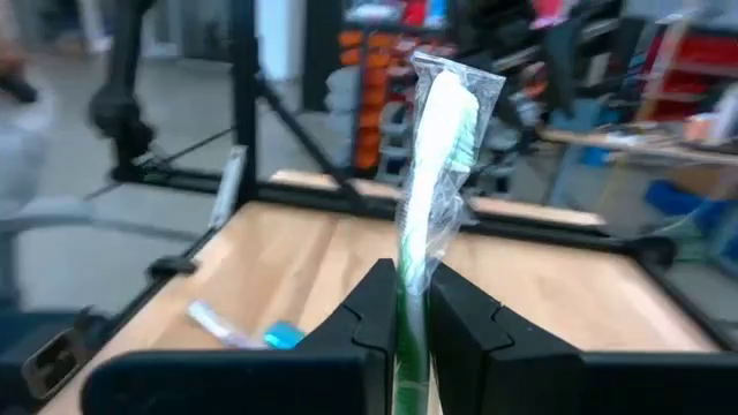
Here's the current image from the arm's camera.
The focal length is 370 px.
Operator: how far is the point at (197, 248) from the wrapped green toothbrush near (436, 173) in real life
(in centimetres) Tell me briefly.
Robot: approx 54.4 centimetres
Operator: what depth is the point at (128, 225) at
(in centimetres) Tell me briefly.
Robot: About 215.5 centimetres.
